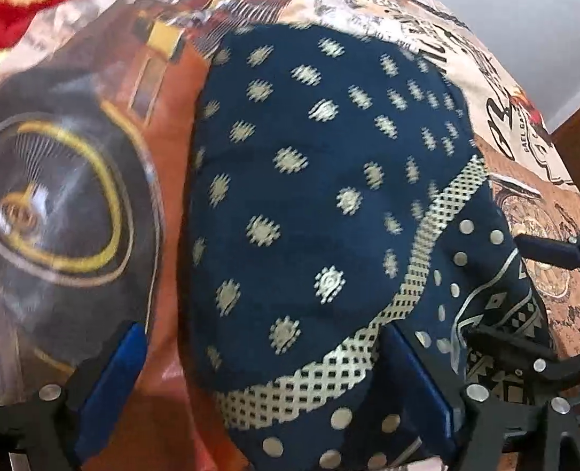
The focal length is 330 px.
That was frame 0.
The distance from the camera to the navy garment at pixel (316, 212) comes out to 5 inches.
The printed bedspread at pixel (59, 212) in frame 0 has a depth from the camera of 4 inches.
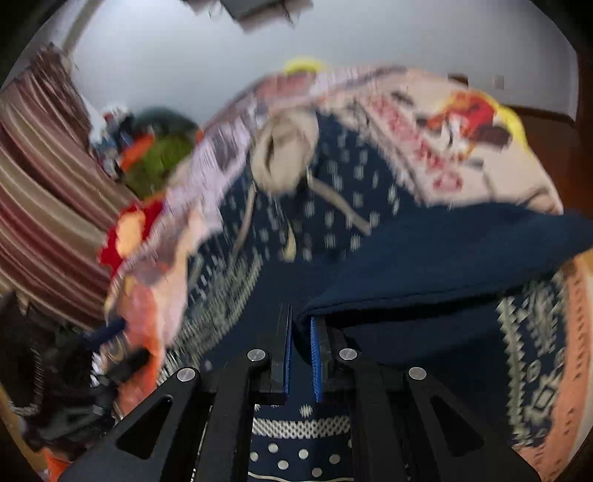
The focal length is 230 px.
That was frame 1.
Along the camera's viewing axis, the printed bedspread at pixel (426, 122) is 10 inches out.
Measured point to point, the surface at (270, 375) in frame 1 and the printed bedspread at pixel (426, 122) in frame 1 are 14 inches apart.
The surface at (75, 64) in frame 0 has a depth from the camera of 5 inches.
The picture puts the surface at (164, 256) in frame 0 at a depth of 6 inches.
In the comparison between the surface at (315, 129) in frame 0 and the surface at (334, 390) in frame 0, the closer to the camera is the surface at (334, 390) in frame 0.
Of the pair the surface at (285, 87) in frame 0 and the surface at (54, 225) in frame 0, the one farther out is the surface at (285, 87) in frame 0.
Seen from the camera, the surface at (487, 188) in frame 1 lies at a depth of 7 inches.
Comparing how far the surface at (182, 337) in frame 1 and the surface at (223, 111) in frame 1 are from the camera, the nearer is the surface at (182, 337) in frame 1.
